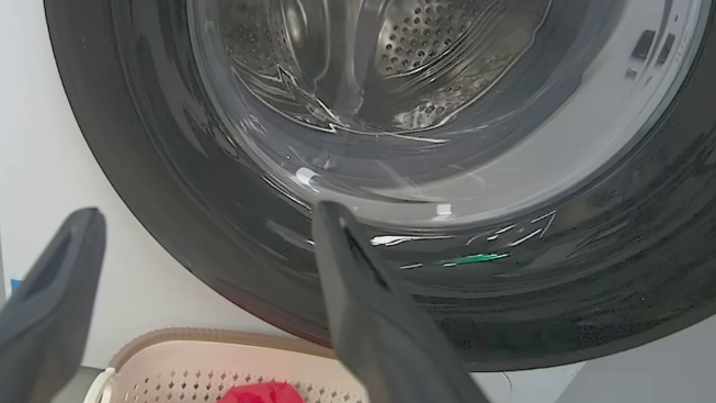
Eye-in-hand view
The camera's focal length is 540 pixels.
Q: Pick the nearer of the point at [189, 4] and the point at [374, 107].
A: the point at [189, 4]
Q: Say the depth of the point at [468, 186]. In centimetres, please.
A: 47.1 centimetres
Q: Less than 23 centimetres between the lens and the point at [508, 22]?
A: no
